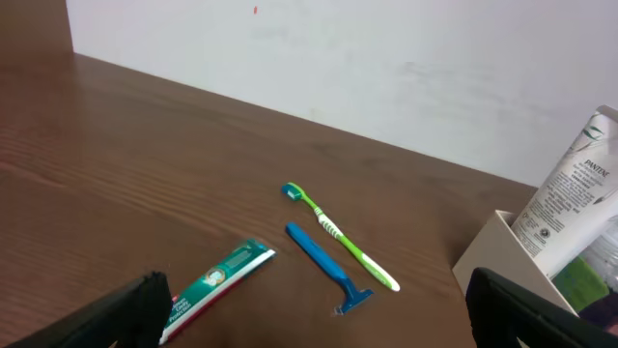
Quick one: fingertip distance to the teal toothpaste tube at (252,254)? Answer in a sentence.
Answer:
I'd put it at 211 mm.
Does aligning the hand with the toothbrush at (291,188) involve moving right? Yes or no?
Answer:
No.
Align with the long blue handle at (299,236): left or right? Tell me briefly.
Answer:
Hmm, left.
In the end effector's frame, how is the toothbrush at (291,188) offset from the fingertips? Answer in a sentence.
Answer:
Using the gripper's own axes, the move from the fingertips to the toothbrush at (291,188) is 26 mm left, 120 mm down and 280 mm forward.
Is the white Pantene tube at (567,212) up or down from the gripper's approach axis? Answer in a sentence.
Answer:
To aim directly at the white Pantene tube at (567,212), the end effector must shift, in its own frame, down.
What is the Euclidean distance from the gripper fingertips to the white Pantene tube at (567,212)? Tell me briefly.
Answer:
Around 263 mm to the white Pantene tube at (567,212).
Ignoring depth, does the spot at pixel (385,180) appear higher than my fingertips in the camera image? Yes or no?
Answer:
Yes.
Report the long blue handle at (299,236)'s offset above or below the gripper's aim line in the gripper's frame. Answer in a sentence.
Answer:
The up/down offset of the long blue handle at (299,236) from the tool axis, in the tool frame, is 132 mm down.
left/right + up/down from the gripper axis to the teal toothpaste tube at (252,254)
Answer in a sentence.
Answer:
Aligning the claw with the teal toothpaste tube at (252,254) in gripper coordinates takes 55 mm left and 125 mm down.
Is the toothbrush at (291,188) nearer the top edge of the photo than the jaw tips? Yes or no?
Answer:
Yes.
